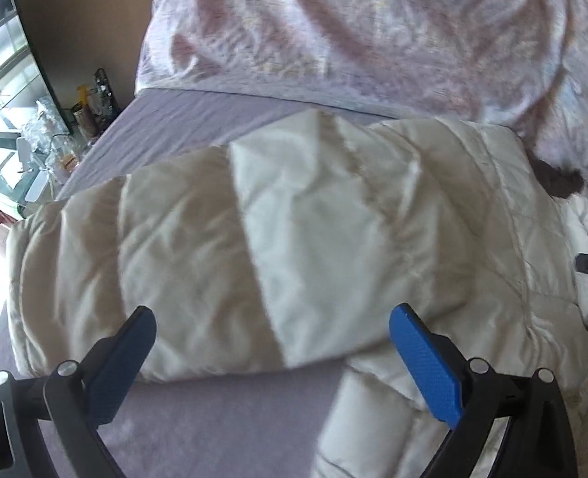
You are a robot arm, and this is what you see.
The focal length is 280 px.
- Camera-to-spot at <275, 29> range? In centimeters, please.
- About 26.3 cm
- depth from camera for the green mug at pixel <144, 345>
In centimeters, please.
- No green mug in view, so I can't say.
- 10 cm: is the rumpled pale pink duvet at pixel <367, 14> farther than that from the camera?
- Yes
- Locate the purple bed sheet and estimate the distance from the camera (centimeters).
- <230, 435>, 14.4 cm
